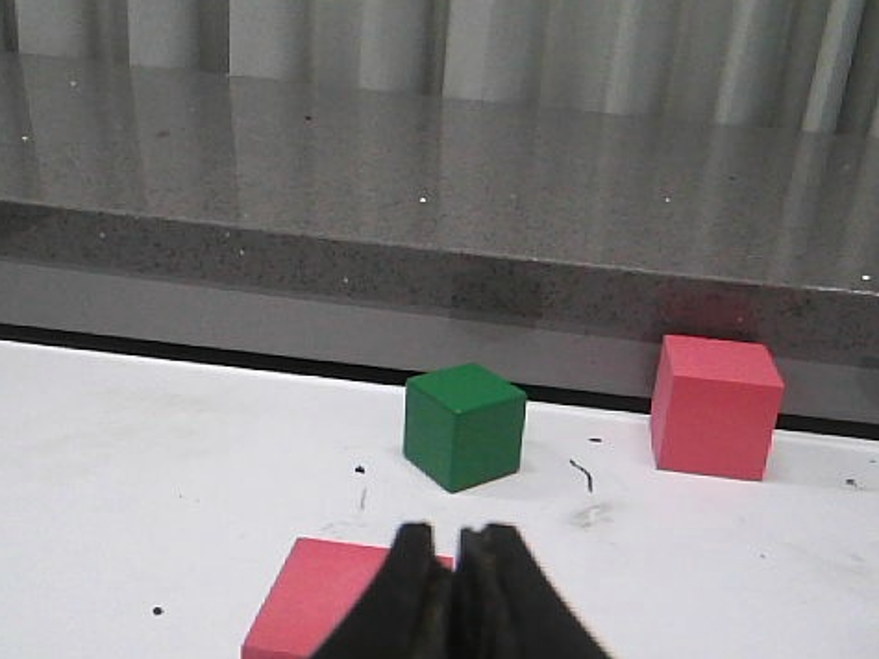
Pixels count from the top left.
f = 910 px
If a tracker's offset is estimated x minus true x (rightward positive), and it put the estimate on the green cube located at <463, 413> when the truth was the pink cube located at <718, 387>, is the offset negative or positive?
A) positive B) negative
B

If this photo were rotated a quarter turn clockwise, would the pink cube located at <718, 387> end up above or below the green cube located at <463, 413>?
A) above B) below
B

